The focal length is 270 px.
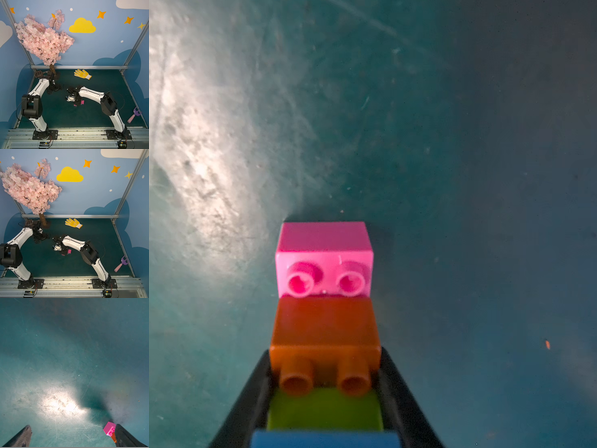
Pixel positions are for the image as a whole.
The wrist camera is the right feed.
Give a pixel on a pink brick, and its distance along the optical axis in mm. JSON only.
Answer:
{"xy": [324, 248], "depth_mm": 85}

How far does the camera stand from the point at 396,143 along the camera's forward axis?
94 millimetres

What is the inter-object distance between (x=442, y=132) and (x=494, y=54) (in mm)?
24

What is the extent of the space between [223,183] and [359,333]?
64 mm

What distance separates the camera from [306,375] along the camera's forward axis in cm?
7.2

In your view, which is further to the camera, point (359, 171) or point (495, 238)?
point (495, 238)

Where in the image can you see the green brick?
[324, 410]

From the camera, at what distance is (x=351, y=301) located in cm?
8.7

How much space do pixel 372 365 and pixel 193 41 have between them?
0.330ft

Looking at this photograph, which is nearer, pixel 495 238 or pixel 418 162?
pixel 418 162

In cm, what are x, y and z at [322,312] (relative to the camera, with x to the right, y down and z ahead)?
(-1.6, 2.5, 8.2)

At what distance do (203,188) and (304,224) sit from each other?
3.8cm

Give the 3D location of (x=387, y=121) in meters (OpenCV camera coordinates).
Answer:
(0.004, -0.031, 0.091)

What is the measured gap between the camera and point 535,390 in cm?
17.1

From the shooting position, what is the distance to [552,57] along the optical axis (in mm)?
94

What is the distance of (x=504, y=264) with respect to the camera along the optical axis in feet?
0.414

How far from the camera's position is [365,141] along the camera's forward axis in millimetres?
92

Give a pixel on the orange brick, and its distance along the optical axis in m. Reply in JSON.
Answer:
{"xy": [324, 326], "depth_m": 0.079}

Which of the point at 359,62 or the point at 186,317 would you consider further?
the point at 186,317

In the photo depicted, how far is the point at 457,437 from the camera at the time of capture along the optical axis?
7.16 inches
